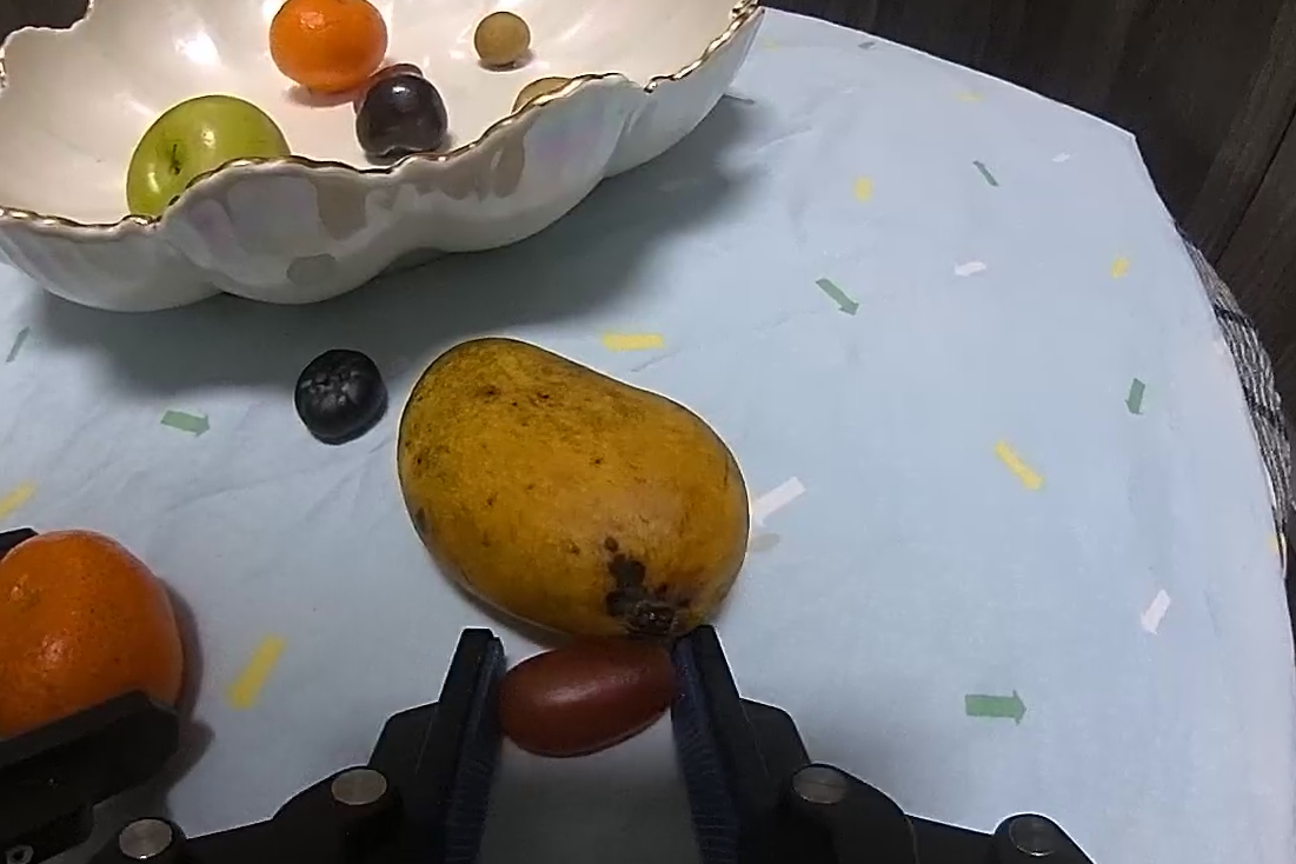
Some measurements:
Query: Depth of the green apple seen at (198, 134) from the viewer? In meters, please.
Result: 0.15 m
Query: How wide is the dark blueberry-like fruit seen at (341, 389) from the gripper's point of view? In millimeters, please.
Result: 20 mm
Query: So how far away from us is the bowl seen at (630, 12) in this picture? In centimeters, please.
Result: 24 cm
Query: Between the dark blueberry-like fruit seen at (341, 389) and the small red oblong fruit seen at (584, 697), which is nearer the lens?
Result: The small red oblong fruit
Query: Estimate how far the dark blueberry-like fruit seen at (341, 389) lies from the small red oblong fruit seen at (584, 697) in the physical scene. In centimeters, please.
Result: 9 cm
